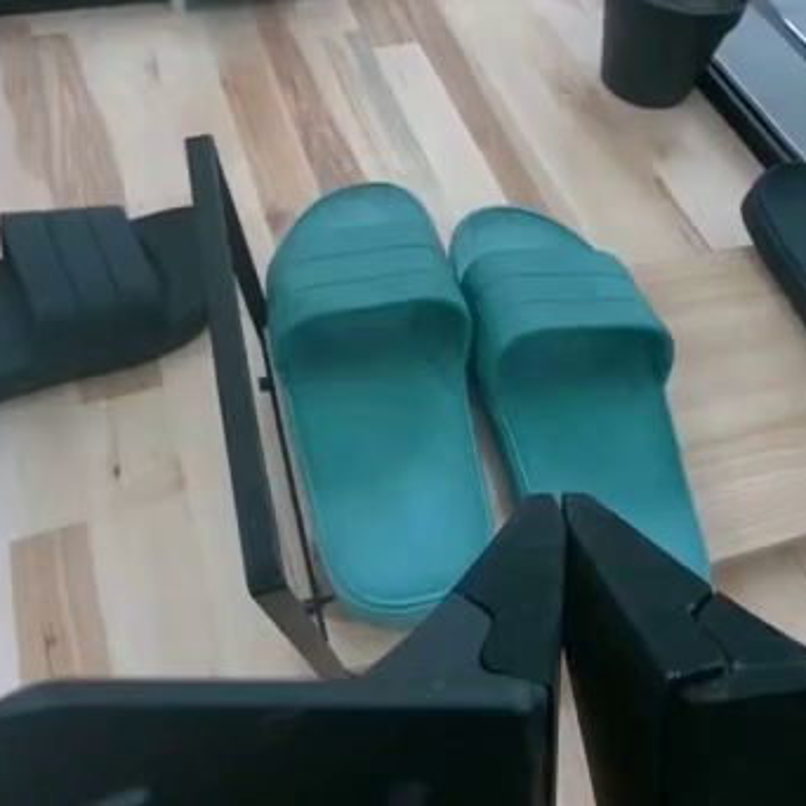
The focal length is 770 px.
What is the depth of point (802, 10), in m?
2.513
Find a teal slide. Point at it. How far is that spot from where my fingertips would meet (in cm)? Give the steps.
Where the fingertips would meet: at (559, 522), depth ~ 10.9 cm
Teal slide: at (371, 324), depth ~ 37.4 cm
Ahead = object depth - fingertip depth = 37.4 - 10.9 = 26.5 cm
Right of the fingertips ~ -6.6 cm
Down from the fingertips ~ -5.2 cm
Total distance = sqrt(ahead**2 + right**2 + down**2) = sqrt(26.5**2 + (-6.6)**2 + (-5.2)**2) = 27.8 cm
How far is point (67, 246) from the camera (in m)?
0.428
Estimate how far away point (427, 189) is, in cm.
57.3
